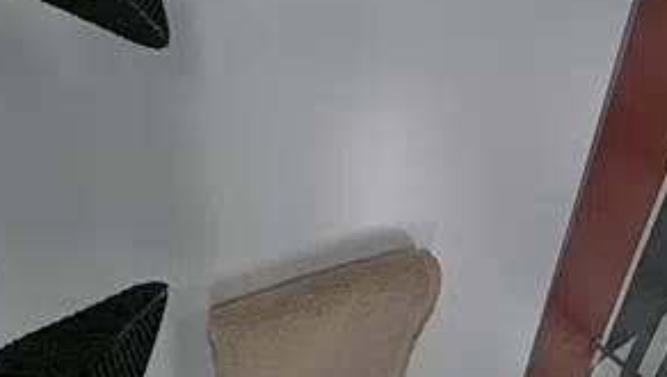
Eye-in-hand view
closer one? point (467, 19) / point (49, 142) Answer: Point (49, 142).
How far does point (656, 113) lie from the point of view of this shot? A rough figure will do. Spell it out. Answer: Two thousand two hundred eighty-seven millimetres.
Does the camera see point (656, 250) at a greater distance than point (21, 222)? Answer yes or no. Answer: Yes.
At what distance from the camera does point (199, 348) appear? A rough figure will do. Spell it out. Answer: Three hundred twenty-five millimetres.
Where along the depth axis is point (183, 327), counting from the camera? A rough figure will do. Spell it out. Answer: Three hundred eleven millimetres.
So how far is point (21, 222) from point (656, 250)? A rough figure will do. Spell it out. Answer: Three thousand six hundred thirteen millimetres.
